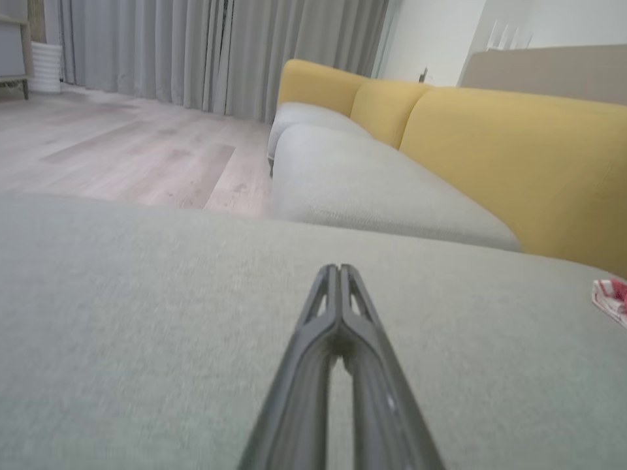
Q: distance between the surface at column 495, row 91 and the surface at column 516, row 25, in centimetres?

88.7 cm

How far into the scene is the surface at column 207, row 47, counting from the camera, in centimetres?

318.6 cm

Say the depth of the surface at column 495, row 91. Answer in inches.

43.3 in

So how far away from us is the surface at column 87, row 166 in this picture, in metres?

1.445 m

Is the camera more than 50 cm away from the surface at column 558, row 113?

yes

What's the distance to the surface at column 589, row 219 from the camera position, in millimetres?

654 mm

